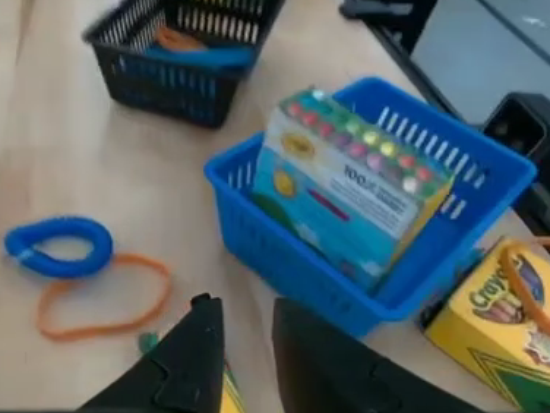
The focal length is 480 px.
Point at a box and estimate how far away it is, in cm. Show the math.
Position in the image: (347, 186)
Endpoints: (264, 135), (414, 235)
Apparent span = √((414 - 264)² + (235 - 135)²) = 180 px
Actual span ≈ 7.4 cm
Depth = focal length × actual span / apparent span = 480 × 7.4 / 180 = 19.7 cm
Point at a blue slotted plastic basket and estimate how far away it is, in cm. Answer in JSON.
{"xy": [493, 170], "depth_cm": 26.9}
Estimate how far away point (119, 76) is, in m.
0.332
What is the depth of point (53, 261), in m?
0.237
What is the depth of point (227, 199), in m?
0.228
